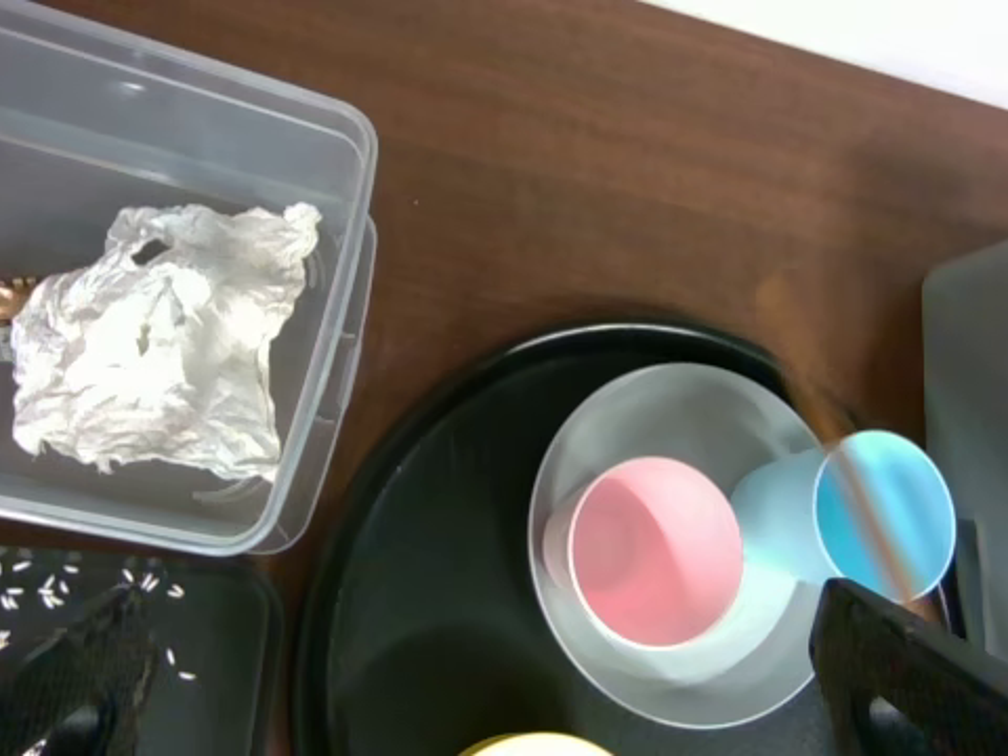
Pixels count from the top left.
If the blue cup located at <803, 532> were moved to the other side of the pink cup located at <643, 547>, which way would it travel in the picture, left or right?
left
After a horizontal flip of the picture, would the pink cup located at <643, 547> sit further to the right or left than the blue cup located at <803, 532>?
right
